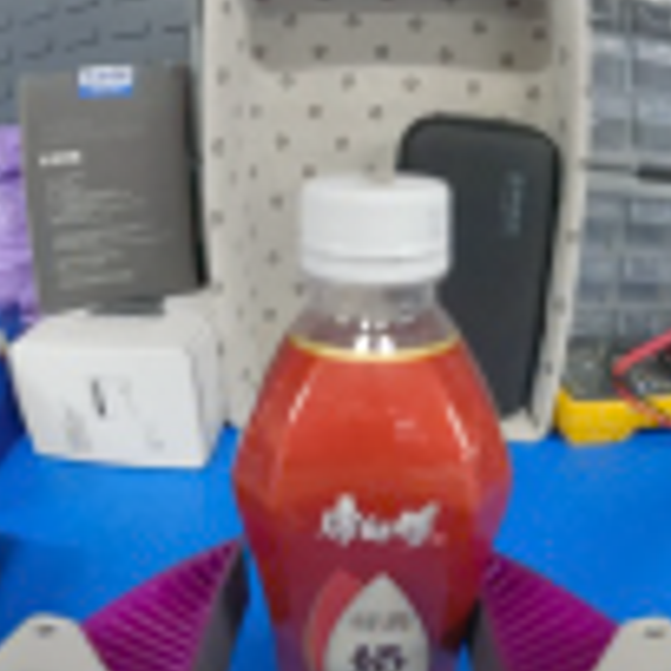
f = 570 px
### In terms of distance from the camera, by what margin does the white perforated board at (397, 62) exceed the upright bottle at (371, 509), in metres?
0.291 m.

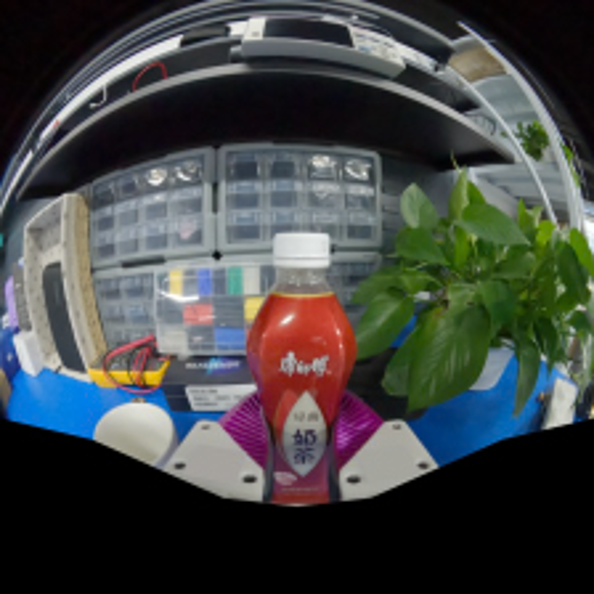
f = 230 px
### In terms of distance from the camera, by what margin does pixel (377, 168) exceed pixel (178, 377), in metres?
0.080 m.

